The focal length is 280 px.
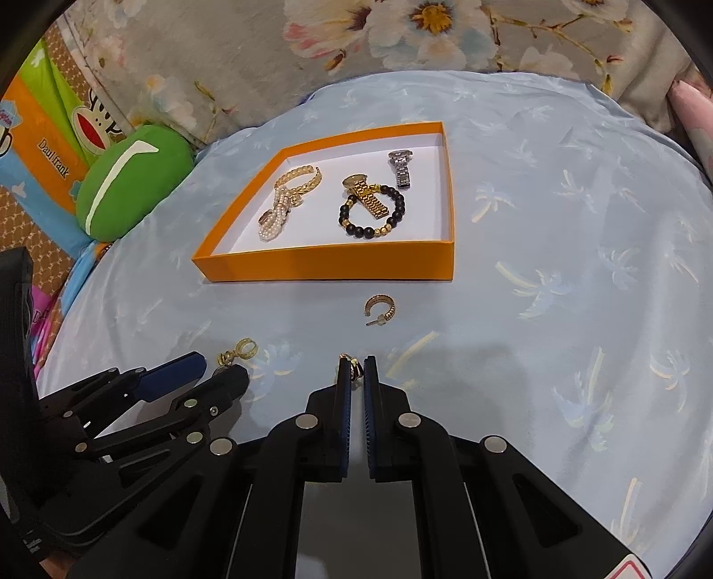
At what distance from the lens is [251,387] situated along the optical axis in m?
0.151

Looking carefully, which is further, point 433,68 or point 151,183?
point 151,183

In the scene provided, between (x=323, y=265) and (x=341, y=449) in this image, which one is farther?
(x=323, y=265)

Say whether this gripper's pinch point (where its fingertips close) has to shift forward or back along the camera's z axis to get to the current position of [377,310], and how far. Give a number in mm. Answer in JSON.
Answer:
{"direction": "forward", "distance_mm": 33}

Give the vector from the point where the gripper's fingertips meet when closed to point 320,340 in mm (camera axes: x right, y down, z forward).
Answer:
(-23, -12, 31)

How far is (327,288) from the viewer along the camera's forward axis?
0.183 m

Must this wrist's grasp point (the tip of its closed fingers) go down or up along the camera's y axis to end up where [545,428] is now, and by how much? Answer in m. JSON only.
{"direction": "down", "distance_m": 0.023}

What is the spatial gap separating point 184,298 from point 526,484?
0.278m

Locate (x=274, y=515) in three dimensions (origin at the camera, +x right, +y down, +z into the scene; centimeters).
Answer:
(-1.7, 4.4, 4.1)

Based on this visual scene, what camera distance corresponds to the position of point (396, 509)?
3.72 inches

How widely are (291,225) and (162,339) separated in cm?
16.0

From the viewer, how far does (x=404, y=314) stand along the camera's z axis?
0.511 feet

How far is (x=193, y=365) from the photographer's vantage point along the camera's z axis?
6.19 inches

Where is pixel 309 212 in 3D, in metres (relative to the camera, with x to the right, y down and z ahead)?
(-0.047, -0.083, 0.249)

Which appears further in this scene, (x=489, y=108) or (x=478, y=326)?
(x=489, y=108)

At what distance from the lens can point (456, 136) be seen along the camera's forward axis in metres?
0.272

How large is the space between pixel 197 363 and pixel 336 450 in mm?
138

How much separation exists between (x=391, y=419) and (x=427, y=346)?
6.9 centimetres

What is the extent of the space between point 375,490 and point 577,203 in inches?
9.77

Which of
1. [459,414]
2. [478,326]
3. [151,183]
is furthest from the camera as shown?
[151,183]

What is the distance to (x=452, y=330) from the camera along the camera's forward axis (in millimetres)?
141

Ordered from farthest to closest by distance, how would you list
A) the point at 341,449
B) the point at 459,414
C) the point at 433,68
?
the point at 433,68
the point at 459,414
the point at 341,449

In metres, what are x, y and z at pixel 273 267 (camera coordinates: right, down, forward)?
(-0.059, -0.023, 0.187)

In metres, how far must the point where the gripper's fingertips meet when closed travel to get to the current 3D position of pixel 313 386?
0.030

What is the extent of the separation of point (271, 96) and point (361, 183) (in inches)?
16.38

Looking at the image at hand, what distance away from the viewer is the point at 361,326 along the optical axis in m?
0.159

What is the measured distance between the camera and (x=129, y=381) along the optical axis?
0.116 metres
